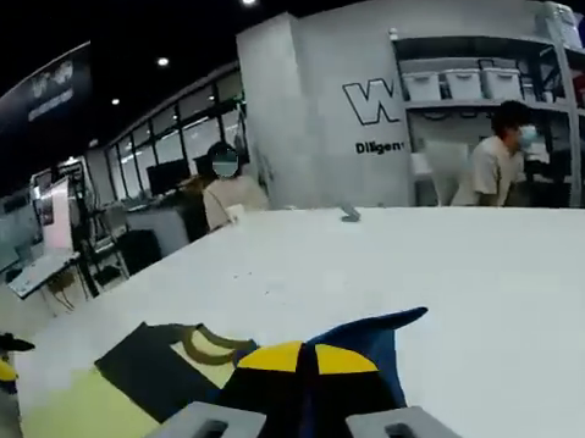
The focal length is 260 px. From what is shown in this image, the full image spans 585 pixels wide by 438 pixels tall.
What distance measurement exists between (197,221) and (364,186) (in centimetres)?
173.6

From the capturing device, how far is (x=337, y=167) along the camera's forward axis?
2.735 metres

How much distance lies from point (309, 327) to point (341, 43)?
2.851m

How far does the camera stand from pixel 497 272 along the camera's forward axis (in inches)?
15.36

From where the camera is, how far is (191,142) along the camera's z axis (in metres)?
4.216

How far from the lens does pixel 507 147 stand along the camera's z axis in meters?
0.913

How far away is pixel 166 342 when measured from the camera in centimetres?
37.8

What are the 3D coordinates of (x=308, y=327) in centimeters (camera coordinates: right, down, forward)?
(2.5, 17.5, 38.9)

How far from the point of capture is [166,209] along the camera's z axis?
2.237m

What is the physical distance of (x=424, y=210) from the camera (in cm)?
83.9

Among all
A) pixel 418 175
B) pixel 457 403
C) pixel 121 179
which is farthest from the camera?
pixel 121 179

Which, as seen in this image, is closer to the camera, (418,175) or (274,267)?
(274,267)

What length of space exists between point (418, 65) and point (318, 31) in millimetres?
1182

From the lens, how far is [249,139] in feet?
8.692

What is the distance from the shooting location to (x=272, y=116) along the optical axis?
260.4cm

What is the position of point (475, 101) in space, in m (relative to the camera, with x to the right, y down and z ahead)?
(1.328, -0.874, 1.392)

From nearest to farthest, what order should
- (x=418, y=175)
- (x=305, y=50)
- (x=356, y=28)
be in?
(x=418, y=175) → (x=356, y=28) → (x=305, y=50)

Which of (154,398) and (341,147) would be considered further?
(341,147)

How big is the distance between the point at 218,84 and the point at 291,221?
3628mm

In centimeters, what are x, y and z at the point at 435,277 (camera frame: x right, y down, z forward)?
(28.0, 11.4, 44.2)

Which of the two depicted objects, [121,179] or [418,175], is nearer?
[418,175]

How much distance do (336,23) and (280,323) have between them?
299.6 centimetres

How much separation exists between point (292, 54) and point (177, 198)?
1.943 meters
